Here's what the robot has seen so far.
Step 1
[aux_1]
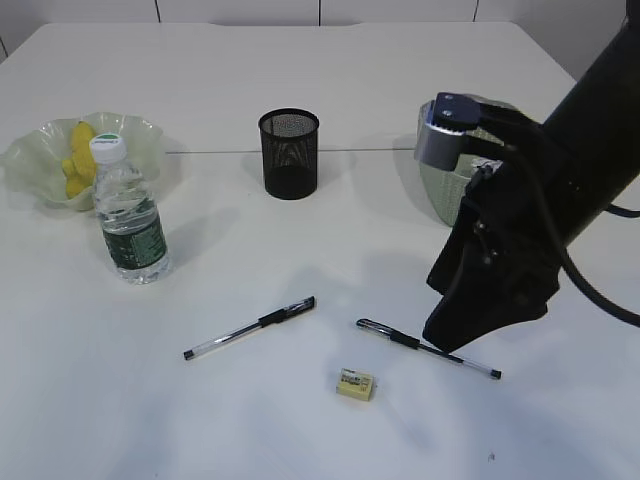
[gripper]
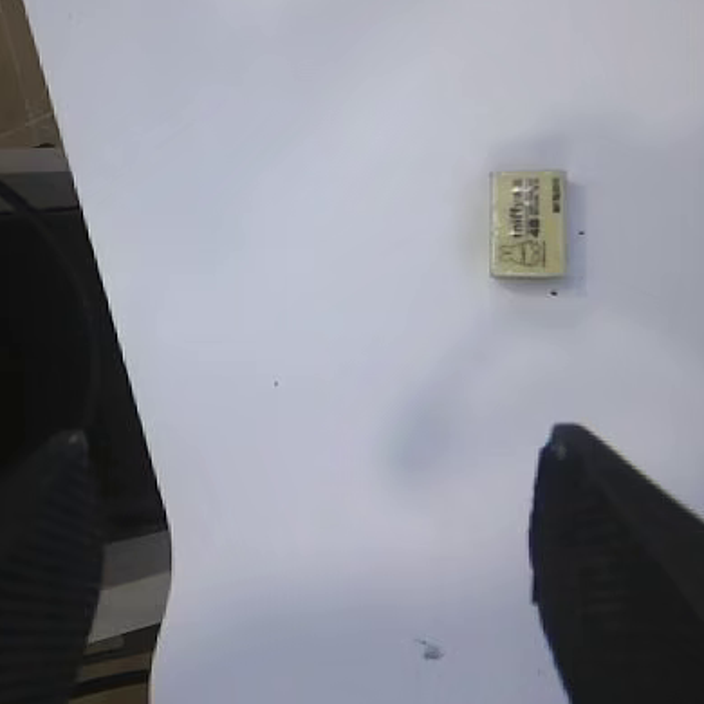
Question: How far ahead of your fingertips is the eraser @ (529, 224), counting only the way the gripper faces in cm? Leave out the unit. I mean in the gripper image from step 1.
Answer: 14.2

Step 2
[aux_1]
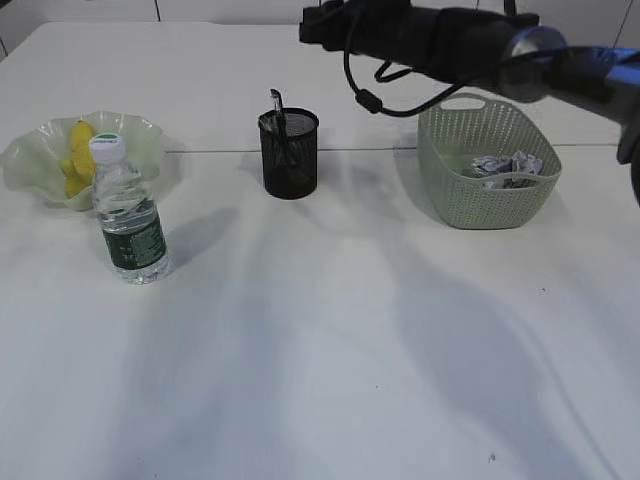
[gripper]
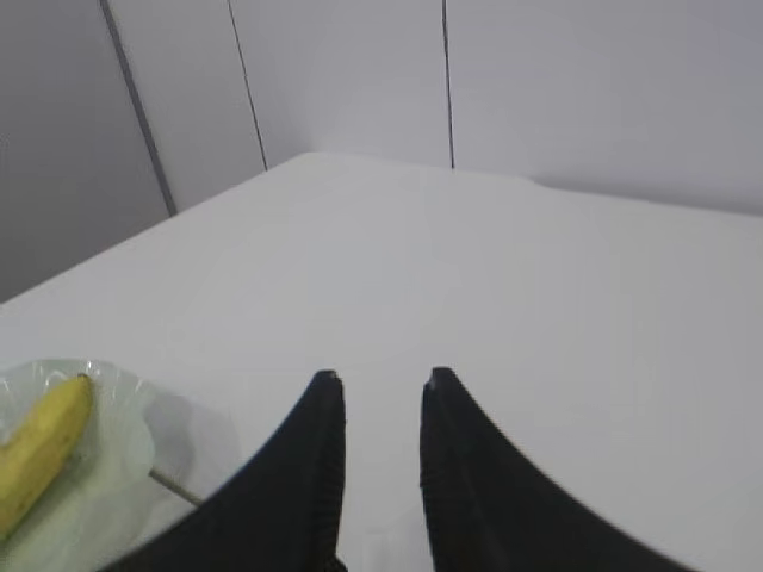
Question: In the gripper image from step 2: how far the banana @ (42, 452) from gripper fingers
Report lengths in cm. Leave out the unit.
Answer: 39.5

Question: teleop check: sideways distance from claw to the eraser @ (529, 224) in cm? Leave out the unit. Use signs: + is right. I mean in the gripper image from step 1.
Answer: 6.8

